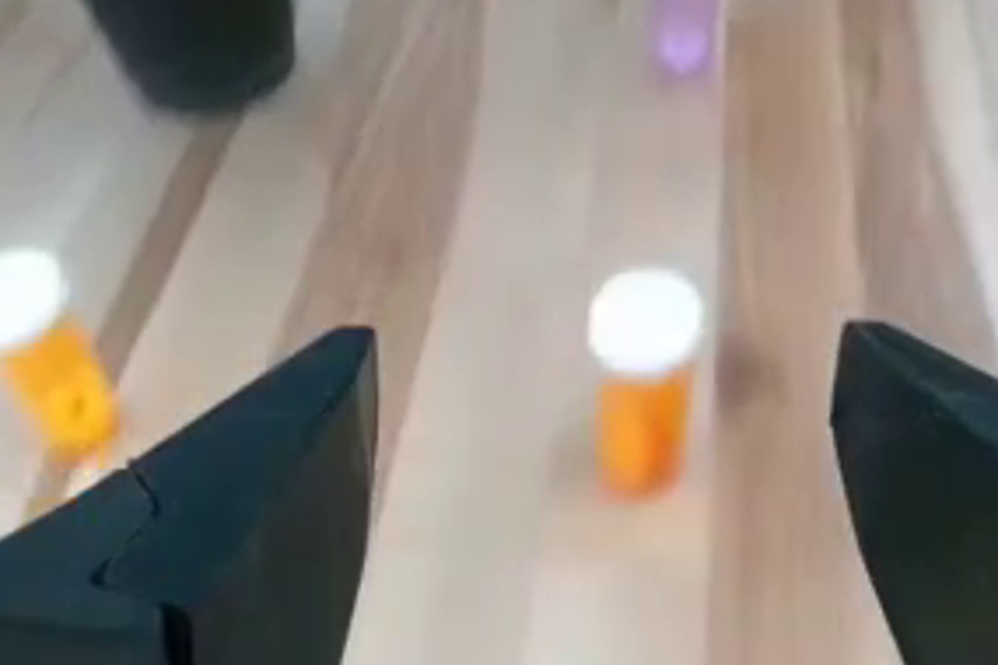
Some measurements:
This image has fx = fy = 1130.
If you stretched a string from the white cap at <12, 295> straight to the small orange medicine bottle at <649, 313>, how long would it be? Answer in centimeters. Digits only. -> 16.2
